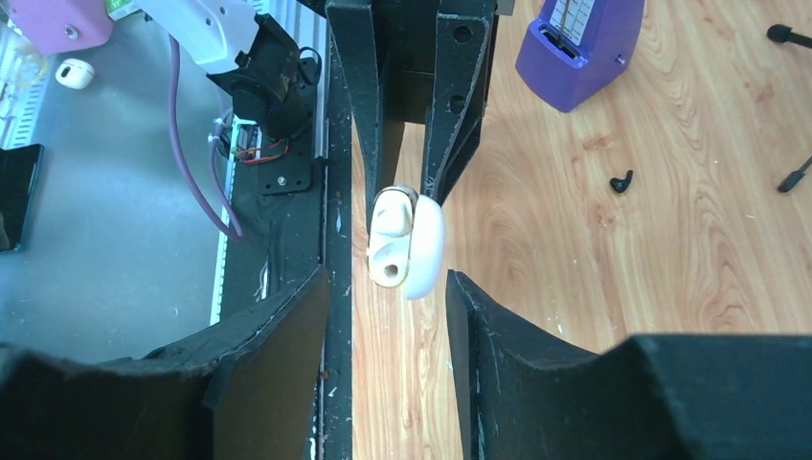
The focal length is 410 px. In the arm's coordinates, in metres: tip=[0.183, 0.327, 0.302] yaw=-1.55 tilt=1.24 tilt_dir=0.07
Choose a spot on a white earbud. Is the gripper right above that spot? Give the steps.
White earbud: at (407, 229)
Going straight down, the gripper lands at: (406, 303)
Error right in the image ≈ 0.002 m
Error up in the image ≈ 0.035 m
Image right, in the arm's axes = (cos(yaw), sin(yaw)) = (cos(-1.55), sin(-1.55)) = (0.021, -1.000)
Image up, in the arm's axes = (-sin(yaw), cos(yaw)) = (1.000, 0.021)
Move = error right · image right + error up · image up = 0.002 · (0.021, -1.000) + 0.035 · (1.000, 0.021) = (0.035, -0.001) m
Target = tip + move = (0.183, 0.327) + (0.035, -0.001) = (0.218, 0.326) m
Length of the move = √(0.035² + (-0.001)²) = 0.035 m
Lined up (within 0.02 m)? 0.035 ≥ 0.02, so no
